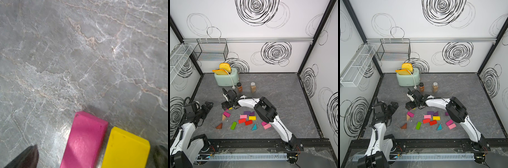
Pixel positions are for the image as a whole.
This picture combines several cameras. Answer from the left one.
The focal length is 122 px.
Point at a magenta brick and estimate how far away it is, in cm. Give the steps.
Location: (82, 151)
Edge pixels: (65, 148), (97, 158)
Span in pixels = √((97 − 65)² + (158 − 148)²) = 34 px
Physical span ≈ 3.0 cm
Distance from the camera = focal length × physical span / span in pixels = 122 × 3.0 / 34 = 10.8 cm
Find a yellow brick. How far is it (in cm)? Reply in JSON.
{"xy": [123, 160], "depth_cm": 9.3}
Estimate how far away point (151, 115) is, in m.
0.102
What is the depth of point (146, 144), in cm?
8.9
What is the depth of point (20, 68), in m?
0.159
